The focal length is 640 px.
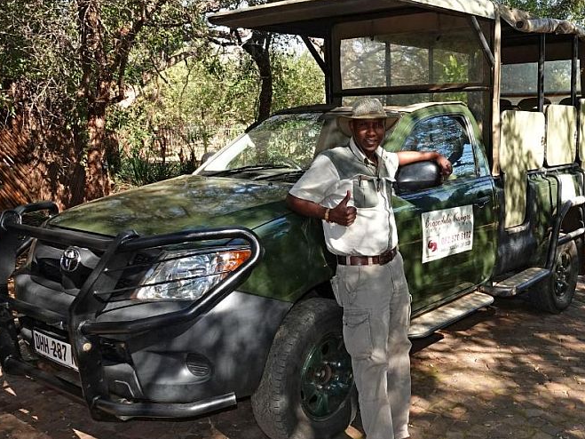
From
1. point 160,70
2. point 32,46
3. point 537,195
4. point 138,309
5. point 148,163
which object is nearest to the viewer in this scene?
point 138,309

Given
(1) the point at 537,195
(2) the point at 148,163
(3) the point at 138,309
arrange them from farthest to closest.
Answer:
(2) the point at 148,163
(1) the point at 537,195
(3) the point at 138,309

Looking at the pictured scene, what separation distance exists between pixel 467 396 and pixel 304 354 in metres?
1.51

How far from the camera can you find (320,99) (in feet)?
72.7

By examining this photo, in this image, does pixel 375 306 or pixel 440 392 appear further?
pixel 440 392

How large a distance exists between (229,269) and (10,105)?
20.2ft

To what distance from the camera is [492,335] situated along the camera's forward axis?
544 cm

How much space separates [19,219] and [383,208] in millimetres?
2057

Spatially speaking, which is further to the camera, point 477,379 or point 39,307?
point 477,379

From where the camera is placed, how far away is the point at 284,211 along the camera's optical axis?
3.49 m

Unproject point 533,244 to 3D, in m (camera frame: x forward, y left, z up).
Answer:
(5.65, -2.12, -0.22)

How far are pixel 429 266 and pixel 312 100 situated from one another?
58.0 feet

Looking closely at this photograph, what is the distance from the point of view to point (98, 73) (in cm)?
778

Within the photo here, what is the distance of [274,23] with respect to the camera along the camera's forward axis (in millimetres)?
5783

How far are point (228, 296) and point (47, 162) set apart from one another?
22.5 feet

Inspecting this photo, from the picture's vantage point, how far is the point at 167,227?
3.35 meters

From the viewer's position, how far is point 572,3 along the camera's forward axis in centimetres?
1795

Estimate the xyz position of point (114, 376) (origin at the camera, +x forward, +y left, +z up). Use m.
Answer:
(2.99, 0.83, -0.73)

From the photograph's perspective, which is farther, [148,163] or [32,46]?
[148,163]

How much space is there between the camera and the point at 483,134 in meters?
5.29

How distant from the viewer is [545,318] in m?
5.90

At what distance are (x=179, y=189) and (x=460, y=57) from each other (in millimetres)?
2855

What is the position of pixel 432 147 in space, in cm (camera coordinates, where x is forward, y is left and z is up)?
(459, -100, 52)
